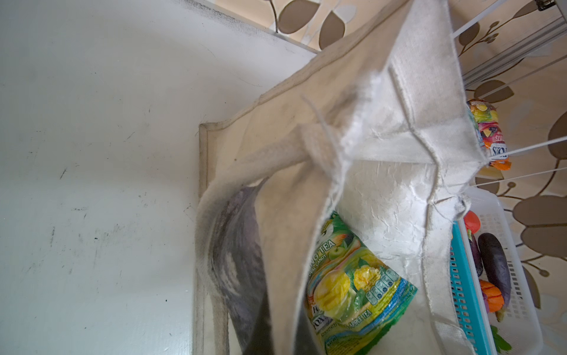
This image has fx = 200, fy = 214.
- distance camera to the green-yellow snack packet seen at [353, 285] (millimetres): 254
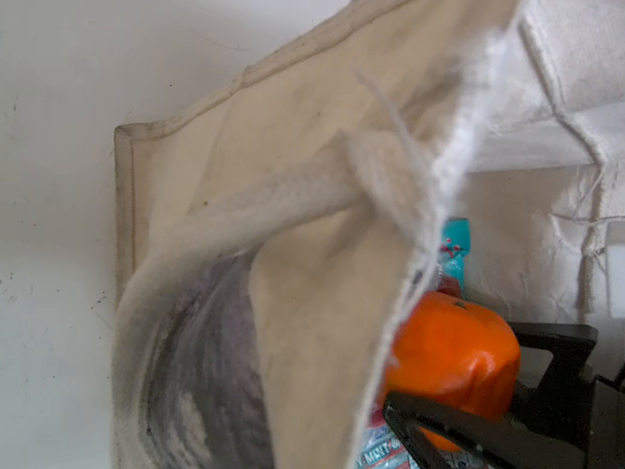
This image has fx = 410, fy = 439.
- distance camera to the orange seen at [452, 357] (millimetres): 193
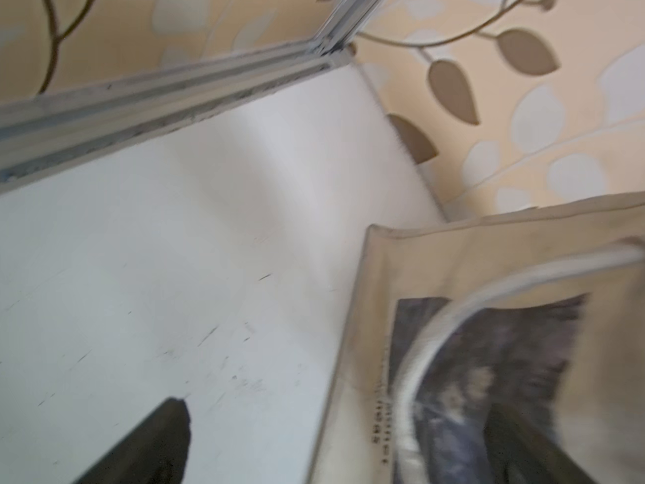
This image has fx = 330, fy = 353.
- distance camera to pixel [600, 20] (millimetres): 369
